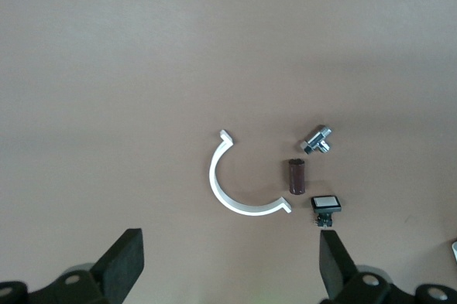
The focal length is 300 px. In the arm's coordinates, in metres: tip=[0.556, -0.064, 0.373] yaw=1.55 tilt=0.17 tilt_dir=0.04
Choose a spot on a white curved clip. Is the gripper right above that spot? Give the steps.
White curved clip: pixel (280, 203)
Going straight down, the gripper lands at: (241, 112)
Gap right in the picture: about 0.068 m
Gap up in the picture: about -0.175 m
Picture right, in the arm's axes = (cos(yaw), sin(yaw)) = (cos(1.55), sin(1.55)) = (0.021, 1.000)
Picture up, in the arm's axes = (-sin(yaw), cos(yaw)) = (-1.000, 0.021)
Move = gap right * picture right + gap up * picture up = 0.068 * (0.021, 1.000) + (-0.175) * (-1.000, 0.021) = (0.176, 0.064) m
New position = tip + move = (0.556, -0.064) + (0.176, 0.064) = (0.732, 0.000) m
Distance to move = sqrt(0.176^2 + 0.064^2) = 0.187 m
Lined up (within 0.02 m)? 0.187 >= 0.02, so no
